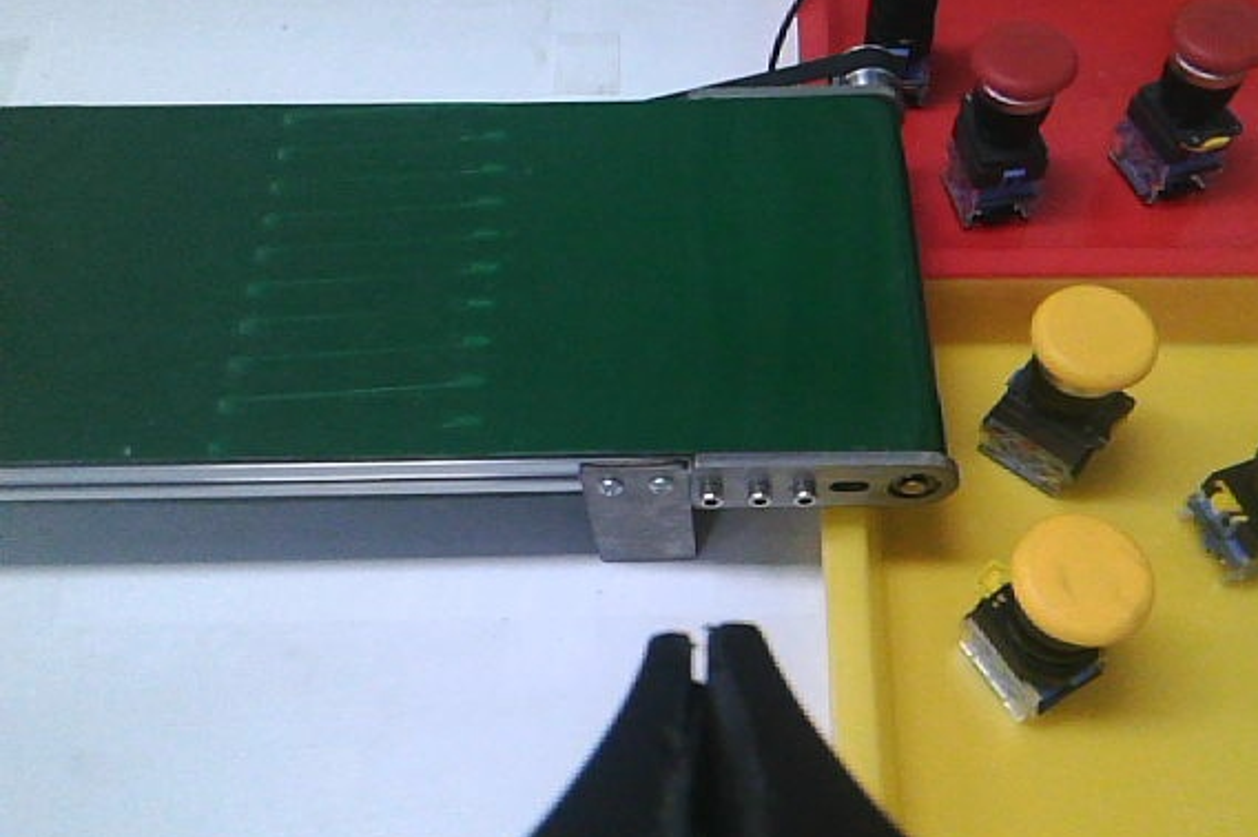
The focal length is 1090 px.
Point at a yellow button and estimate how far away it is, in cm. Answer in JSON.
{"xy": [1079, 576], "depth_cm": 29.8}
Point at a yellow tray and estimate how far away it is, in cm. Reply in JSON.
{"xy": [1208, 813], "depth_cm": 33.7}
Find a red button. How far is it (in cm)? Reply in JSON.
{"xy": [1223, 34], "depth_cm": 40.1}
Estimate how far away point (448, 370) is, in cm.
34.3
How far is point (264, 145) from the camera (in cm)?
38.9
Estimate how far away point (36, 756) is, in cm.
35.4
